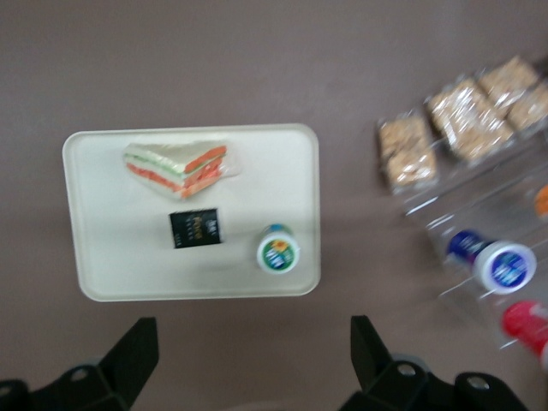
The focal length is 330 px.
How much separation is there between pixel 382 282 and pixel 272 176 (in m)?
0.248

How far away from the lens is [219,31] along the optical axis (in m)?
0.468

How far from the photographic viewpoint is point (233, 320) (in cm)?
54.0

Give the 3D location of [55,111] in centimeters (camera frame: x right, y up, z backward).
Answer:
(-32.8, 13.9, -48.1)

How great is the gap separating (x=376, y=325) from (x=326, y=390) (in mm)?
145

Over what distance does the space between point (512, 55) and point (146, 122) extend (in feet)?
1.799

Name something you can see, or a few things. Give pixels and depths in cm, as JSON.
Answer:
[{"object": "tray", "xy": [103, 170], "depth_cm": 49.6}]

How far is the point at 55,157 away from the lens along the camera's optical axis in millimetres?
492

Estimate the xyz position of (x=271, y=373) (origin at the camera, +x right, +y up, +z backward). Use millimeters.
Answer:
(-11, -285, -557)

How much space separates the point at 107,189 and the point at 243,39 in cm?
30.1

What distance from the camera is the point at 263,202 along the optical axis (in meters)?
0.509

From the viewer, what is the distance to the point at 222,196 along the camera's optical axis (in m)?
0.506

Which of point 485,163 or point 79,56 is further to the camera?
point 485,163

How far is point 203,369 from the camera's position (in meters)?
0.553

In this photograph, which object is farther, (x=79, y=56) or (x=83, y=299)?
(x=83, y=299)

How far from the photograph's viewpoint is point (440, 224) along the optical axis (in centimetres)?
51.9

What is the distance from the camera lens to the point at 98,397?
3.24 inches
